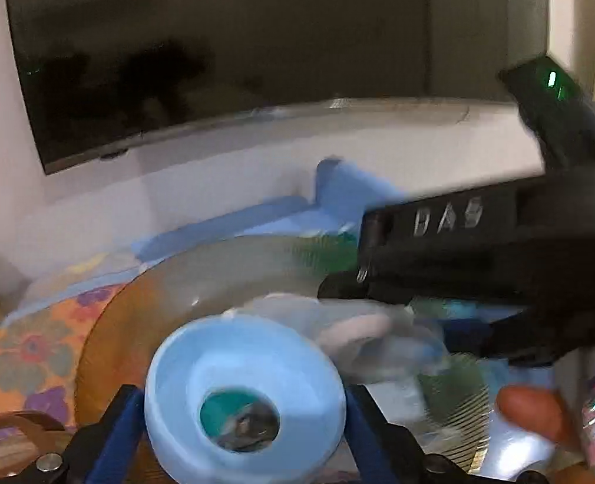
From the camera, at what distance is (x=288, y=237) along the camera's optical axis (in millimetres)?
328

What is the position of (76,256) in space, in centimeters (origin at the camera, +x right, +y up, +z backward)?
(-27.3, -1.1, -39.2)

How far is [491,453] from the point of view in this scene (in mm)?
224

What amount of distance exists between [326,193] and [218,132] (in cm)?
16.5

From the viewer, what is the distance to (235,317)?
0.426 ft

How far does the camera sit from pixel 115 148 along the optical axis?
277 mm

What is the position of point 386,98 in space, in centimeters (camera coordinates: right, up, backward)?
(11.4, 18.0, -42.1)

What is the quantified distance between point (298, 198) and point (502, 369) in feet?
1.20

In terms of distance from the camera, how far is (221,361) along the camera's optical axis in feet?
0.41

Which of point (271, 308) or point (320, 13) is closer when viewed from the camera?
point (271, 308)

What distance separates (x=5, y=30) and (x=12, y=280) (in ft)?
0.99

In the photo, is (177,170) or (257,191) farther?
(257,191)

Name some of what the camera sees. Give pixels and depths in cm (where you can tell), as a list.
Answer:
- floral cloth [20,358]: 25.9 cm
- blurred plush [356,328]: 14.3 cm
- gold ribbed glass plate [126,328]
- light blue foam ring [244,417]
- TV [244,22]: 28.4 cm

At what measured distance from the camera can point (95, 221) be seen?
0.39 meters

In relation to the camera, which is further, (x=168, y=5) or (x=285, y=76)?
(x=285, y=76)

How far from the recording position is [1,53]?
0.772ft

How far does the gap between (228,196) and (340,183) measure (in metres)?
0.15

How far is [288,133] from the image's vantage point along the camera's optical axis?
0.49m
